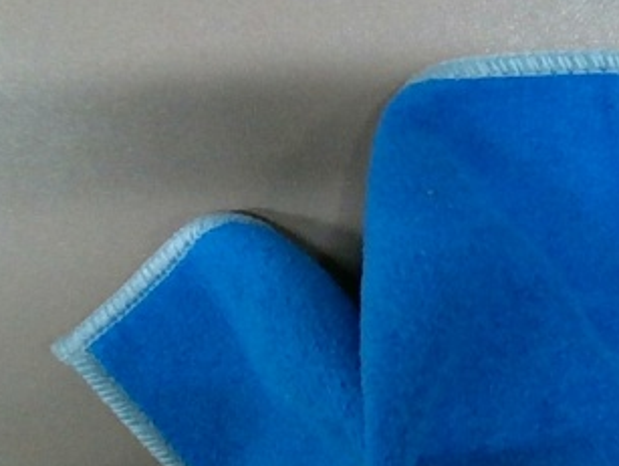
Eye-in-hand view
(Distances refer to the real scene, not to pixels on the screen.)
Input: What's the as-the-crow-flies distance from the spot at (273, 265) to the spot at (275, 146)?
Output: ~3.0 cm
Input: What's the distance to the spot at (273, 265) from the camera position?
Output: ~19.8 cm
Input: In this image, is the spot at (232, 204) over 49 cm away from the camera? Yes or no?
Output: no
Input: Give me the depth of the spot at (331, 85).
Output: ~19.7 cm
